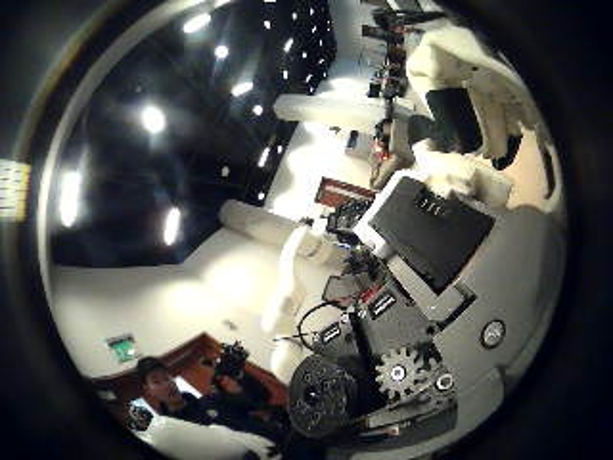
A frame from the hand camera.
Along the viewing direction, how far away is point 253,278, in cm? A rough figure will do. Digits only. 209
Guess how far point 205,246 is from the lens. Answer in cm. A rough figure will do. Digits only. 243
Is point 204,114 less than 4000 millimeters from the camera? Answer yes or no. yes
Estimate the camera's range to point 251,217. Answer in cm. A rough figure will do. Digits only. 270
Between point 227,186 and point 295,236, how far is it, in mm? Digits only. 2949
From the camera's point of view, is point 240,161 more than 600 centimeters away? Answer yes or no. no
